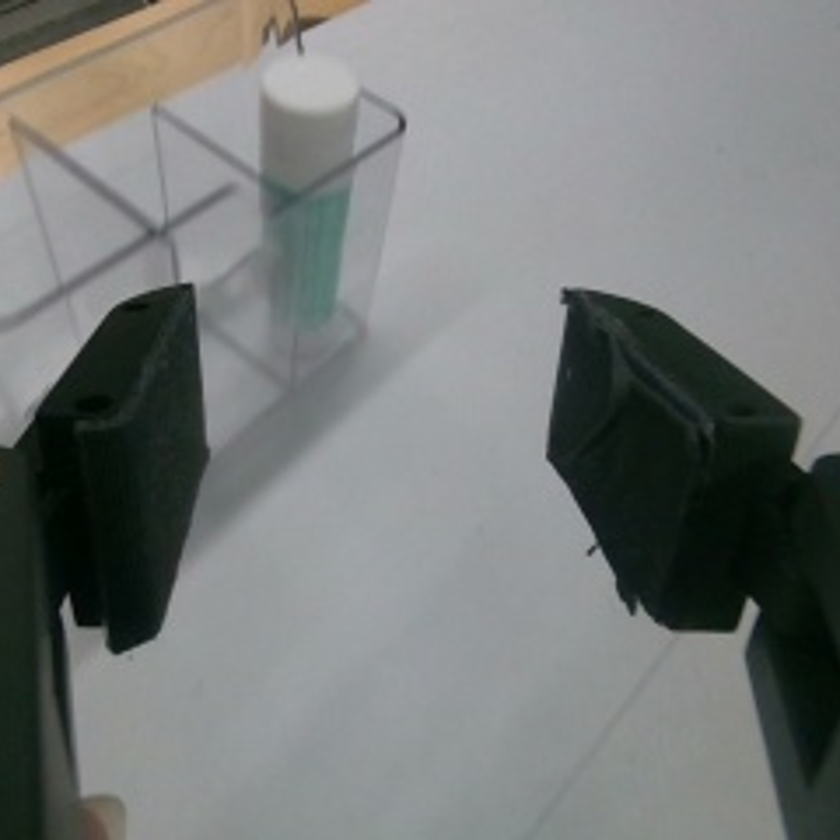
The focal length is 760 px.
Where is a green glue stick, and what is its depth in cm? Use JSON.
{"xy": [309, 85], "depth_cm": 22.1}
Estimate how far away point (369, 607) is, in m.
0.215
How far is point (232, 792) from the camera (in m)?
0.186
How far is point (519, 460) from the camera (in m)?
0.246
